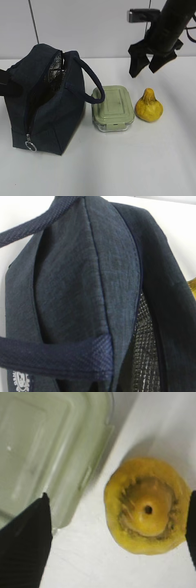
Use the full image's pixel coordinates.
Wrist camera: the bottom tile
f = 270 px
How far do the fingertips need to slide left or right to match up with the lunch box at pixel column 16, row 446 in m? No need to be exact.
Answer:
left 0.07
Give me the depth of the pear at pixel column 147, row 503. Report lengths in m. No need to be exact. Digits only.
Answer:
0.15
Estimate how much forward motion is left before the fingertips come level with the lunch box at pixel column 16, row 446. Report lengths in m. No need to be exact. Digits only.
Answer:
0.07
